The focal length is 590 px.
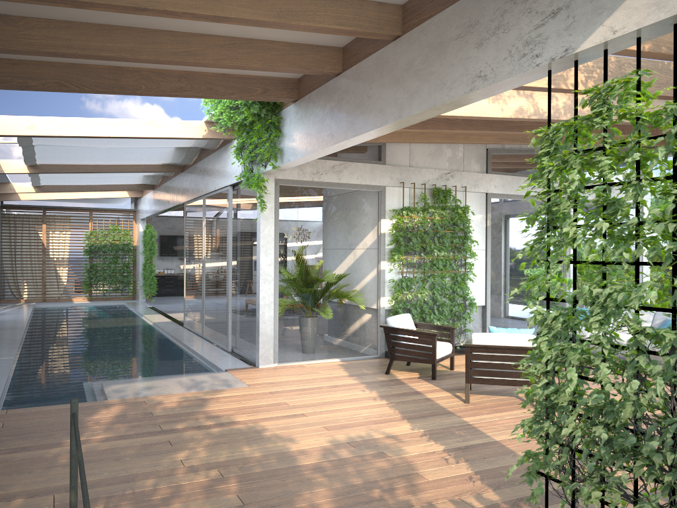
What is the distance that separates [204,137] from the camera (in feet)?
29.9

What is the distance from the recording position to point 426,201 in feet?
30.1

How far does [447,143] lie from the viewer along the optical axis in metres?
9.06

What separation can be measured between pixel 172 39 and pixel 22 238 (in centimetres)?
1667

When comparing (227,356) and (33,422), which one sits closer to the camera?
(33,422)

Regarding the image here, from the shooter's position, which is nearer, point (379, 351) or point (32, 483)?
point (32, 483)

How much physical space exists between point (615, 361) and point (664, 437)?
1.53 ft

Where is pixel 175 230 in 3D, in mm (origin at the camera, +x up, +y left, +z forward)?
(903, 6272, 22565)

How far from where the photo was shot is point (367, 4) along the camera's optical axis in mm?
4756

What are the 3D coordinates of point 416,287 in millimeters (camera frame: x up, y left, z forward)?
(-532, -1238, 9341)

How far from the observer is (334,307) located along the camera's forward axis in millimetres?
8730

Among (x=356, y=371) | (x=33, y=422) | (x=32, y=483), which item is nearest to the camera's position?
(x=32, y=483)

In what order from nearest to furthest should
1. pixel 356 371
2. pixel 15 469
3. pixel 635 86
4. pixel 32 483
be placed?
pixel 635 86
pixel 32 483
pixel 15 469
pixel 356 371

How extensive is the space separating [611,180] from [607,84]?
502mm

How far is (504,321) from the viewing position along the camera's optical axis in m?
10.2

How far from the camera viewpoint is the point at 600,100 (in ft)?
10.3

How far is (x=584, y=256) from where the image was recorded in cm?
316

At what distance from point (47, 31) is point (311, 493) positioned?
411 centimetres

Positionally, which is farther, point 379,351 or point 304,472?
point 379,351

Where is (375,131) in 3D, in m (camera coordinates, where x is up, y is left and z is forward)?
(1.12, -0.34, 5.33)

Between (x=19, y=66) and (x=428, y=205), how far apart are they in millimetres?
5821

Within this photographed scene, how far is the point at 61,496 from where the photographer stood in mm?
3807

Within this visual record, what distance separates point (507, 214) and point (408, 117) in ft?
19.4
